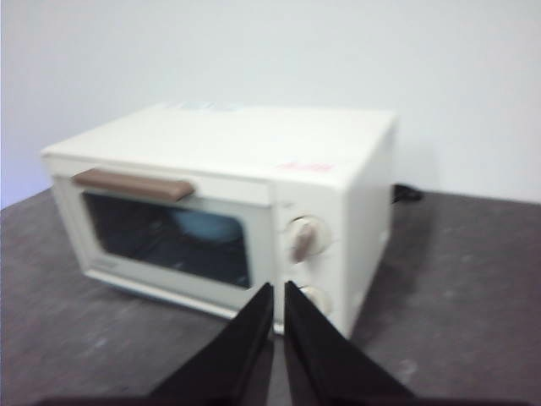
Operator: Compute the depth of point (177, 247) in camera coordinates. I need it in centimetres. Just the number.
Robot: 44.6
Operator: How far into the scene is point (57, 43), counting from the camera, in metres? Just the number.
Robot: 0.860
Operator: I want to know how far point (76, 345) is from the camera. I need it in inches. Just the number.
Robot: 17.2
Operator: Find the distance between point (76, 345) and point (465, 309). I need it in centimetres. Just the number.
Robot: 44.6
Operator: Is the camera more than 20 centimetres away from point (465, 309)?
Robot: Yes.
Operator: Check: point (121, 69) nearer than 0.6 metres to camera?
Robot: No.
